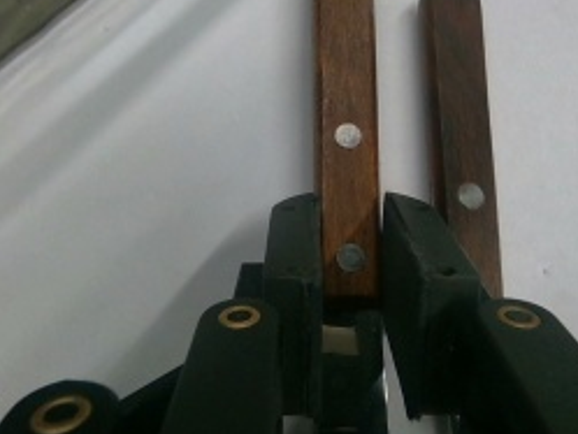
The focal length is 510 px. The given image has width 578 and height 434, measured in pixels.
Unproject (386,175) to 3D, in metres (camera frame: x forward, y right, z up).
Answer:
(0.123, 0.024, 0.010)

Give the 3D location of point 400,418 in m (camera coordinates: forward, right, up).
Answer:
(0.088, 0.020, -0.035)

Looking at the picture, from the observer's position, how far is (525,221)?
0.121 m

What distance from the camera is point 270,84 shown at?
131 millimetres

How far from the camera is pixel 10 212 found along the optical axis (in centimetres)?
11.8

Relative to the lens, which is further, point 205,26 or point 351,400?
point 205,26

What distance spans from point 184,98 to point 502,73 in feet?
0.280

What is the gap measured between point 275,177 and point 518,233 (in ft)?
0.198

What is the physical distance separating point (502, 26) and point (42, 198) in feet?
0.426

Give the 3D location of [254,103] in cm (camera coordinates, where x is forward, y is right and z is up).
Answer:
(12.9, -0.9, 2.9)

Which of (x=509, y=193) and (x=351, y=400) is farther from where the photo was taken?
(x=509, y=193)

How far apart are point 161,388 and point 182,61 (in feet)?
0.298

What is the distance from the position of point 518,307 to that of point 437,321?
12mm

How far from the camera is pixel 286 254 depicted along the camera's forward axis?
0.080 meters

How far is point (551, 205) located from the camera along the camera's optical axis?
12.2cm

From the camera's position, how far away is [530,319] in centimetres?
6.9

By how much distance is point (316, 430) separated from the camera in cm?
8.7

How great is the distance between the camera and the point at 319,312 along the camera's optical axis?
76 mm

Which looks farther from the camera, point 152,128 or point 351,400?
point 152,128

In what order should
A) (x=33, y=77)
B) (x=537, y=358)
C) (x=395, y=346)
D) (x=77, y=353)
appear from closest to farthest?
(x=537, y=358) → (x=395, y=346) → (x=77, y=353) → (x=33, y=77)

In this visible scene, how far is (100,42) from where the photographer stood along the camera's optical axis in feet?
0.437

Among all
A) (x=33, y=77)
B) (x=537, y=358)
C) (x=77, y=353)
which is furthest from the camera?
(x=33, y=77)
